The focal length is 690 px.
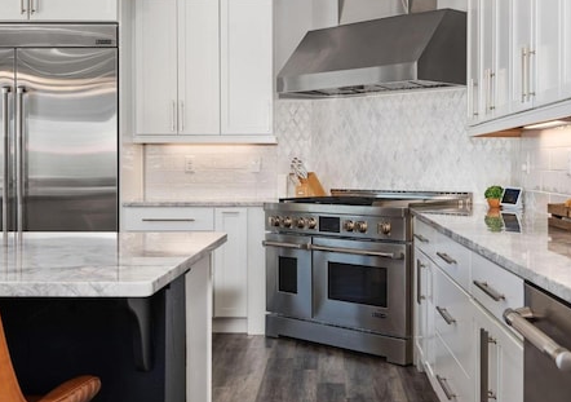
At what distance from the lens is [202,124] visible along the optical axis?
5016 millimetres

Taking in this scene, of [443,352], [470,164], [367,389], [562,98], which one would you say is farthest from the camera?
[470,164]

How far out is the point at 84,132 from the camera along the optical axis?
4725 mm

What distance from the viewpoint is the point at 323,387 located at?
139 inches

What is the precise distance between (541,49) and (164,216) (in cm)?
302

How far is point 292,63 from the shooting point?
15.2ft

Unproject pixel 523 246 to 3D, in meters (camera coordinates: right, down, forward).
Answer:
(0.73, 0.14, 2.06)

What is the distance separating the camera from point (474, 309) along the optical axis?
2.32 metres

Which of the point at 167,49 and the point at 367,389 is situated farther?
the point at 167,49

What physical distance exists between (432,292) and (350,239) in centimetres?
97

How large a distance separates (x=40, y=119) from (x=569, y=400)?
415 cm

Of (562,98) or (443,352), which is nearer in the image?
(562,98)

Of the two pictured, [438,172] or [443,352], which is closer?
[443,352]

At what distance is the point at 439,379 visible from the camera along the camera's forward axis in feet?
10.0

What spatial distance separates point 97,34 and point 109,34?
0.25 feet

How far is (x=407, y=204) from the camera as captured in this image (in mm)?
4021

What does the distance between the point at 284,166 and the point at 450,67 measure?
1.70m

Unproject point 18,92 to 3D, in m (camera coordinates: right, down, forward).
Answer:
(-1.78, -0.73, 4.72)

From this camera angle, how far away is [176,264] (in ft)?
5.73

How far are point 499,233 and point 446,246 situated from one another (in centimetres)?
41

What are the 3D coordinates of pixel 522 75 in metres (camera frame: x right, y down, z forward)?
(0.94, -0.50, 2.66)

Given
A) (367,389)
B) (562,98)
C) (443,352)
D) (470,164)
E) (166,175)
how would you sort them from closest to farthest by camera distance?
(562,98) → (443,352) → (367,389) → (470,164) → (166,175)

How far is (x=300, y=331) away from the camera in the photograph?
14.6 feet
